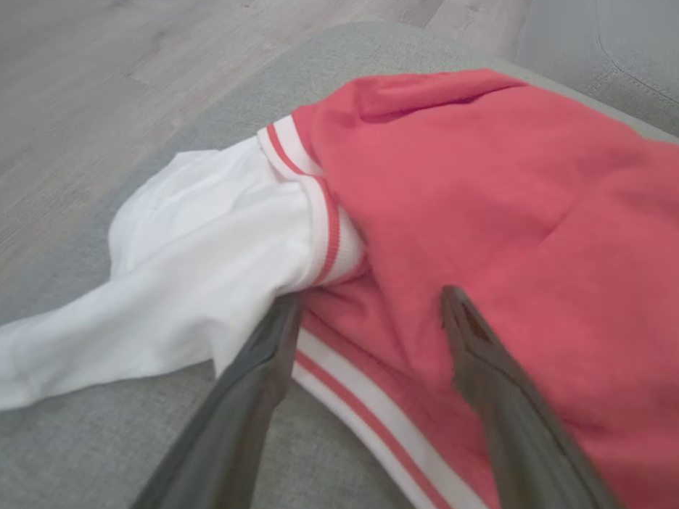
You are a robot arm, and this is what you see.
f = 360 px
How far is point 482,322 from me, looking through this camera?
8.3 cm.

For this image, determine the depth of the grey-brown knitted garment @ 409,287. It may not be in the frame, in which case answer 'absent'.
absent

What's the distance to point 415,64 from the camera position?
23.7 cm.

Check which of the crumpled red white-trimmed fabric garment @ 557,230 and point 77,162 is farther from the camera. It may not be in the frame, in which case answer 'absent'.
Point 77,162.

